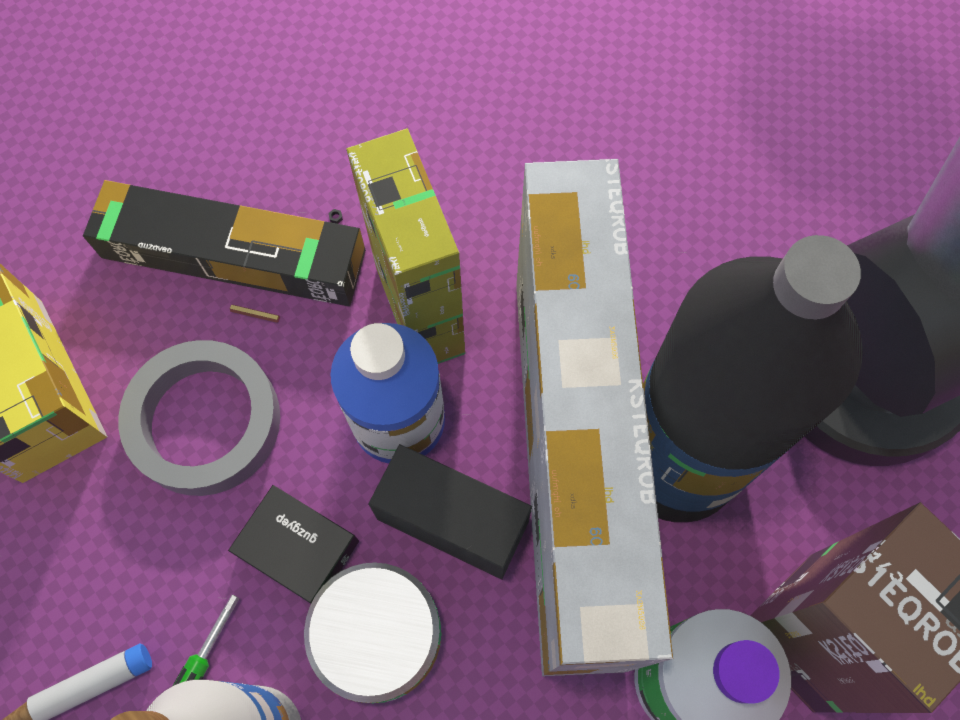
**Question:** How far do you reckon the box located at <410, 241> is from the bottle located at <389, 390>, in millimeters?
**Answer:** 88 millimeters

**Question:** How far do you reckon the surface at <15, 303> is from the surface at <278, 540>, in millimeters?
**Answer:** 234 millimeters

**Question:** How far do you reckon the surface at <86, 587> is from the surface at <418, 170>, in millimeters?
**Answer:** 358 millimeters

